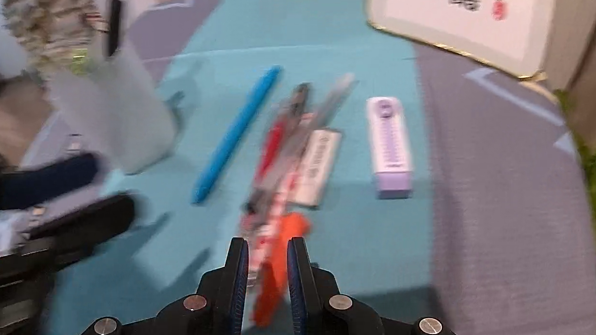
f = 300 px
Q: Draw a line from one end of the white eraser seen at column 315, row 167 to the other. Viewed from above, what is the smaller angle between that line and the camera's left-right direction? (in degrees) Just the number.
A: 71
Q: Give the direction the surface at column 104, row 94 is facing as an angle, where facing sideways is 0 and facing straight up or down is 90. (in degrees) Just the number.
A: 2
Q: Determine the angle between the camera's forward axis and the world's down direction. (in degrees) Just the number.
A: 34
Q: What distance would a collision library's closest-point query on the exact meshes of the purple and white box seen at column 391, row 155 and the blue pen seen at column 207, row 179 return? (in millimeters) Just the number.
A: 82
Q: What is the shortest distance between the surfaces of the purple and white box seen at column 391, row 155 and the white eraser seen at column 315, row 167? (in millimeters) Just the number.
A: 19
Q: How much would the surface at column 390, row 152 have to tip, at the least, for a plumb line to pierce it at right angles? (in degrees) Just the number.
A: 2
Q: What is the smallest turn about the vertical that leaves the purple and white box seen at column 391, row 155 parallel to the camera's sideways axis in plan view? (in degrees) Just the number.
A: 86
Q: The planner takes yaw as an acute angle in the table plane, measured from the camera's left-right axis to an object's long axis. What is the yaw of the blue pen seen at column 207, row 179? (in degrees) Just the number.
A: 67
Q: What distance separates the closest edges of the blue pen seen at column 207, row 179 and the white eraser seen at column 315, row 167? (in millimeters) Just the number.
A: 52
